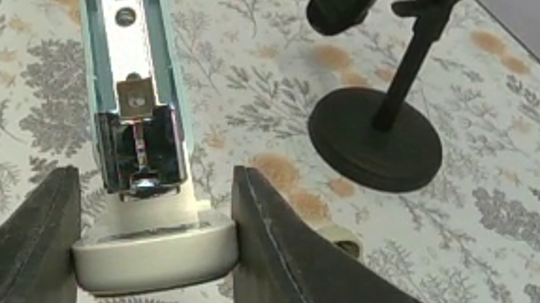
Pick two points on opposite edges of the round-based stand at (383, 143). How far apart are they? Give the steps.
True size ≈ 10.9 cm
Endpoints: (314, 111), (437, 169)
Size in pixels = sqrt((437 - 314)^2 + (169 - 111)^2) = 136 px
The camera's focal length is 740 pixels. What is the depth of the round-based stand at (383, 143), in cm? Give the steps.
Depth = focal length * true size / size in pixels = 740 * 10.9 / 136 = 59.3 cm
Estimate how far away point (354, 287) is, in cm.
8.6
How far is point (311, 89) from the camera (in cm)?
67.5
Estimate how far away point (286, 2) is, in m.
0.783
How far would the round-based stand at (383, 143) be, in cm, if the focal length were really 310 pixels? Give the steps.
Depth = focal length * true size / size in pixels = 310 * 10.9 / 136 = 24.8 cm
